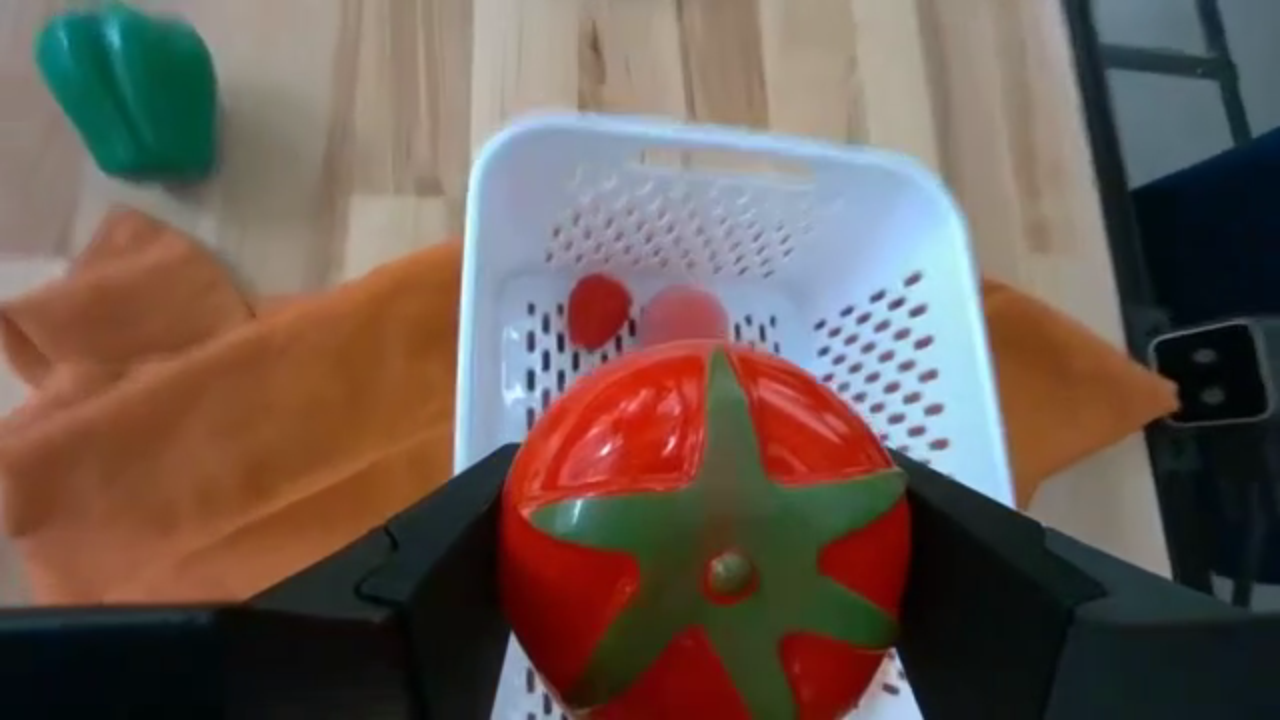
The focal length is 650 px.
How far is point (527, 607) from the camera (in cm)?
7.8
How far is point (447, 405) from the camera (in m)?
0.23
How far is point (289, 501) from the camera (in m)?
0.20
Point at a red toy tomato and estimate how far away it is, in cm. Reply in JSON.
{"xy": [705, 549], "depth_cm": 7.3}
